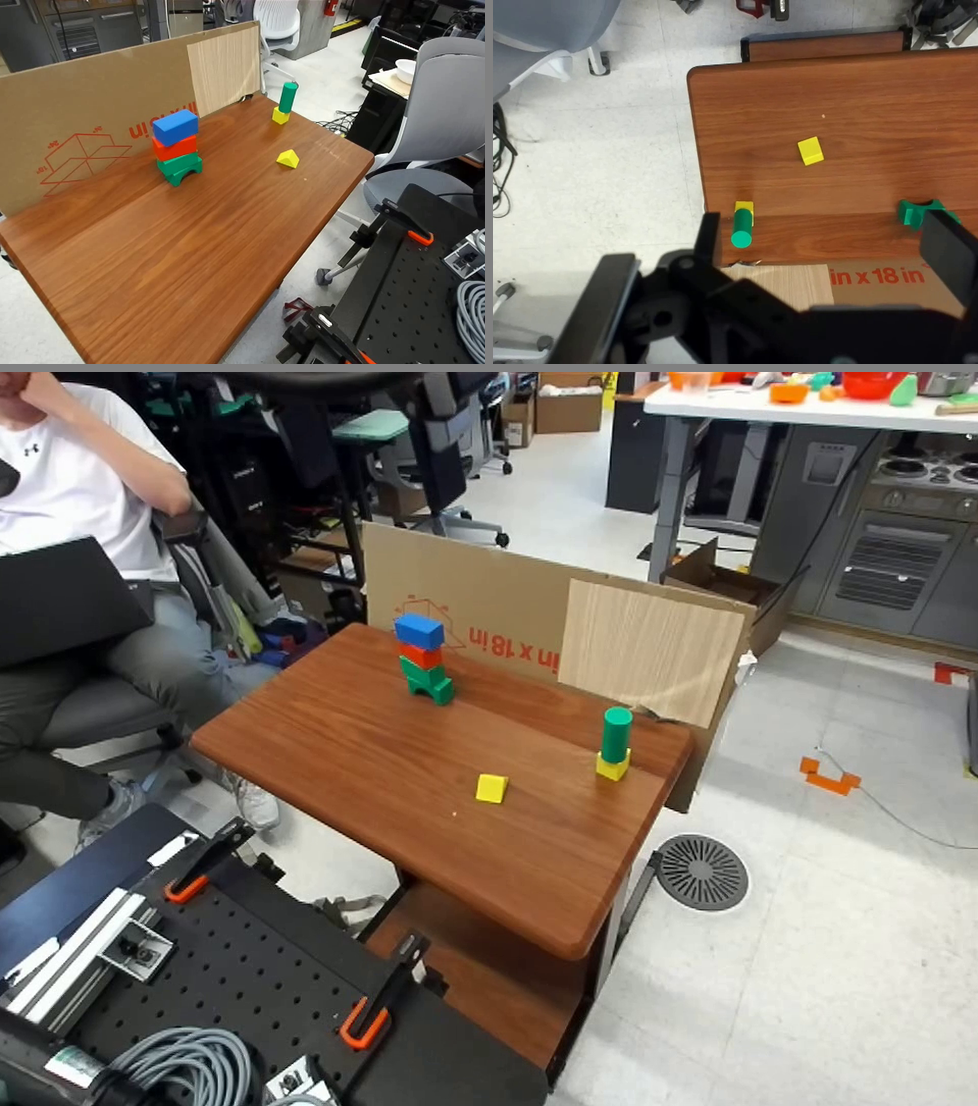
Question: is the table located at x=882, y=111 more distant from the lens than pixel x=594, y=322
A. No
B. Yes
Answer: B

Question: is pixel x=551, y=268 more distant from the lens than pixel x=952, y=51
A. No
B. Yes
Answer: B

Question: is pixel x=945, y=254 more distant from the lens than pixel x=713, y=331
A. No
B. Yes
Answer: B

